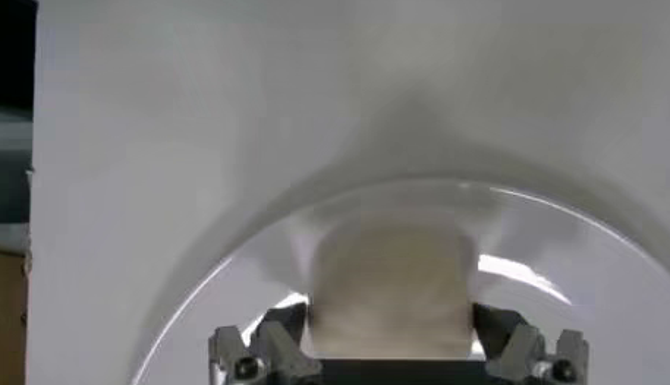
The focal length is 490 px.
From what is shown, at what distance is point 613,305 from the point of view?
0.23 m

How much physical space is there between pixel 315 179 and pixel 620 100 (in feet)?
0.54

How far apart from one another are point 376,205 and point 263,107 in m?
0.08

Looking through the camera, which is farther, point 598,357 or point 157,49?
point 157,49

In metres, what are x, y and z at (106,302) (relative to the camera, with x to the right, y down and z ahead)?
(-0.120, 0.058, 0.262)

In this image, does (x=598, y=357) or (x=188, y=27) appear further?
(x=188, y=27)

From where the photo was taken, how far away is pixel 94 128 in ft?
0.89

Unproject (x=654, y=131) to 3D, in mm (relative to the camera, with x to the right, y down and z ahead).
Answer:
(166, -32, 242)

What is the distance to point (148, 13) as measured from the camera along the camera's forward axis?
272 millimetres

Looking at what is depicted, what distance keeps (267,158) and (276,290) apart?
69mm

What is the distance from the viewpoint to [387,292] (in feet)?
0.77

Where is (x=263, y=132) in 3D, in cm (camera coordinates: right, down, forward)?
(-3.8, -3.2, 26.2)

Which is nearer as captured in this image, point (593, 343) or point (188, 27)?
point (593, 343)

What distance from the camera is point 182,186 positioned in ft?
0.86

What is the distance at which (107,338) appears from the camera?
0.26m

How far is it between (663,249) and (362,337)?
161 millimetres

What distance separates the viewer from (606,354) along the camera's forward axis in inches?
9.12

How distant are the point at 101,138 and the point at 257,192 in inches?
3.53

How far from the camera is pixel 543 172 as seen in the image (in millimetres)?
247

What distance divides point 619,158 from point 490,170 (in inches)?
2.64

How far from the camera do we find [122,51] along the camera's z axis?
0.27 meters
